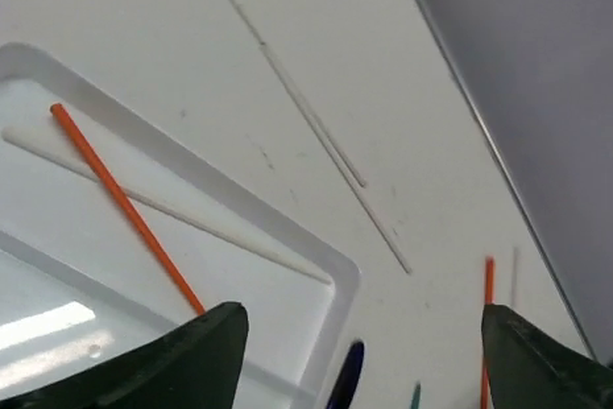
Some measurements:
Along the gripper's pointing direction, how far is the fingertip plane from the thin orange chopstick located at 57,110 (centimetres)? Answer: 18.4 cm
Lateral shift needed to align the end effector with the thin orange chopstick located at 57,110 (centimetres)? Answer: left by 19.3 cm
